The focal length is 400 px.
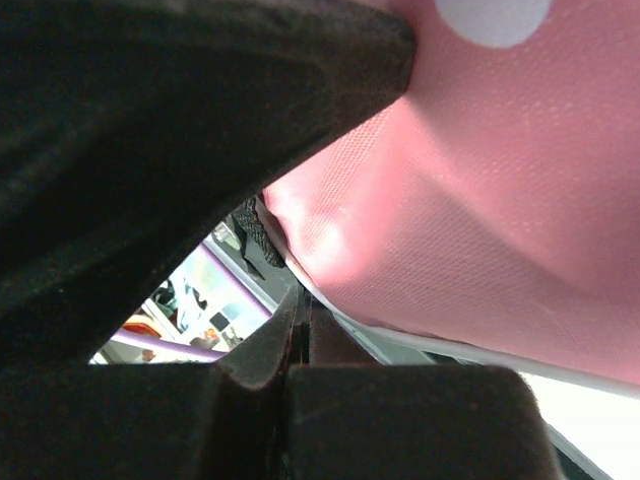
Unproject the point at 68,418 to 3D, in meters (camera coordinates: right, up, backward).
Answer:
(-0.020, -0.014, -0.031)

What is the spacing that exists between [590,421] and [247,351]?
0.11 m

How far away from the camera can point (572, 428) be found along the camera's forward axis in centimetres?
12.8

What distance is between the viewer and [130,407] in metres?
0.03

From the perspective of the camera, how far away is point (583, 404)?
115mm

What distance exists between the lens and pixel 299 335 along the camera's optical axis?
0.10 m

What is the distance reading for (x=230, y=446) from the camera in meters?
0.04

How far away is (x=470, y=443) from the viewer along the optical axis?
0.098 feet

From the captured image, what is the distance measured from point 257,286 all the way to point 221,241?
0.05 meters

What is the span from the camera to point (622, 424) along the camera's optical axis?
0.11 m

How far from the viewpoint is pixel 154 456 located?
0.097 feet

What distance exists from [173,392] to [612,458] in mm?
148

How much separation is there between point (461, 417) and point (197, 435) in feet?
0.07

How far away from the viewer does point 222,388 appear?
38 mm

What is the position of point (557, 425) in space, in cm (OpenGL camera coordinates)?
(8.1, -6.4, -13.4)

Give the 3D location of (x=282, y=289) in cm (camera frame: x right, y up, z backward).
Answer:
(-2.6, -3.5, -27.9)

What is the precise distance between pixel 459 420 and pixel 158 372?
0.082 ft

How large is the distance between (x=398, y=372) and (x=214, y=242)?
31.6 cm
